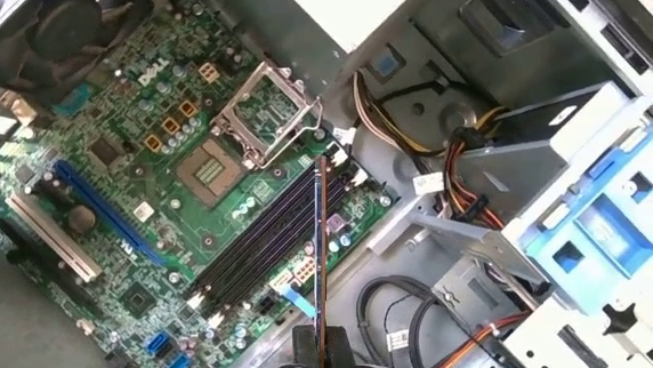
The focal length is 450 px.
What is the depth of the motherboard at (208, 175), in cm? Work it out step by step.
Real size ≈ 24.9 cm
Edge pixels: (70, 315), (299, 84)
Size in pixels = √((299 − 70)² + (315 − 84)²) = 325 px
Distance = focal length × real size ÷ size in pixels = 450 × 24.9 ÷ 325 = 34.5 cm
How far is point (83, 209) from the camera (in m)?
0.34
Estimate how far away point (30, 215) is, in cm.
33.2
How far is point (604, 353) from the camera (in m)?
0.21
